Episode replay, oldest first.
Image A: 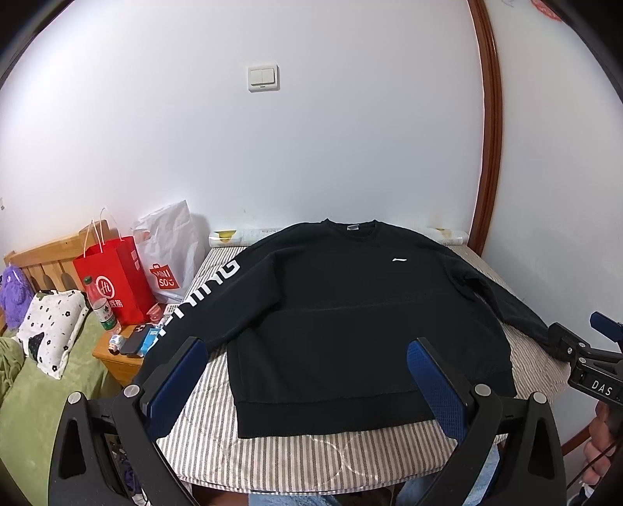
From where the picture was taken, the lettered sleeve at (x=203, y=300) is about 49.5 centimeters away.
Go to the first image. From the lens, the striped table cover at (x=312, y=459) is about 22.8 centimeters away.
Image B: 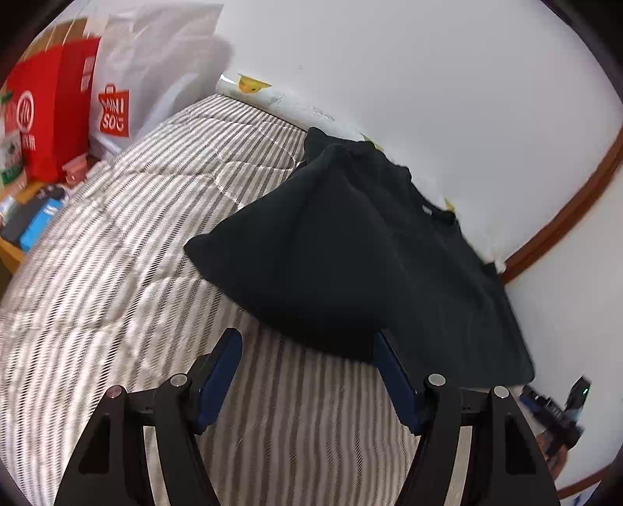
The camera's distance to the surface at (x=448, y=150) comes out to 41.4 centimeters.
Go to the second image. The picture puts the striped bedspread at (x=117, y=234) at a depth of 11.9 centimeters.
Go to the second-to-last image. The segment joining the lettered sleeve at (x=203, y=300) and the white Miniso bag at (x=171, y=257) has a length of 25.3 centimeters.
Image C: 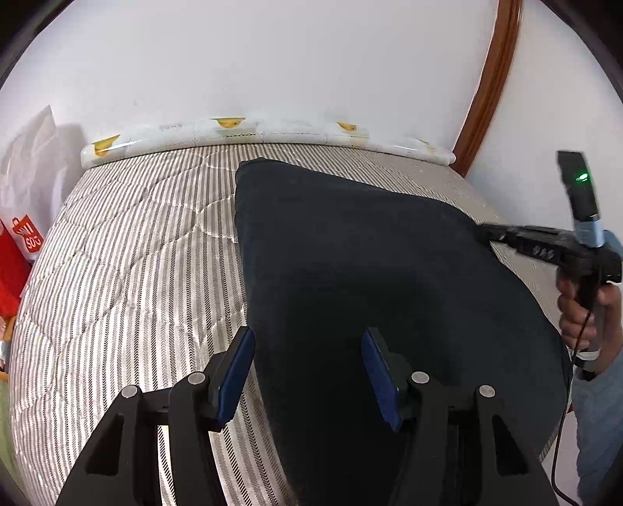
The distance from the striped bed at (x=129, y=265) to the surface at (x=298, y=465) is 21.8 centimeters.
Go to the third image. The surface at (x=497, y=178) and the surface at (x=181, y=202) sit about 80.5 centimeters from each other.
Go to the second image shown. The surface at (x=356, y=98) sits 36.0 centimeters from the camera.
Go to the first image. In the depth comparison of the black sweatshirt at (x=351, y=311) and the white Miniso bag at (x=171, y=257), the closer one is the black sweatshirt.
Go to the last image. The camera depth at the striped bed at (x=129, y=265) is 18.5 centimeters.
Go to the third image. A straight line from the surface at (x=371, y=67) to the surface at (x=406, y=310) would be 52.0 centimeters long.
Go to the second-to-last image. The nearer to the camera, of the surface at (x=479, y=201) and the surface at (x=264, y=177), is the surface at (x=264, y=177).
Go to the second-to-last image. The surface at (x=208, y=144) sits 21.7 centimeters from the camera.
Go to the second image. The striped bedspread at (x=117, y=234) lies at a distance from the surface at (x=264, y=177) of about 15.4 centimeters.
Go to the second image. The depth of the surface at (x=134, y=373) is 8.7 centimeters.
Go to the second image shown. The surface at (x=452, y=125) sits 36.9 centimeters from the camera.
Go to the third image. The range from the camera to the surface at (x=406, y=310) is 14.2 centimeters.
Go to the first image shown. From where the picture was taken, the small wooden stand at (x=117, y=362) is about 49.9 centimeters away.
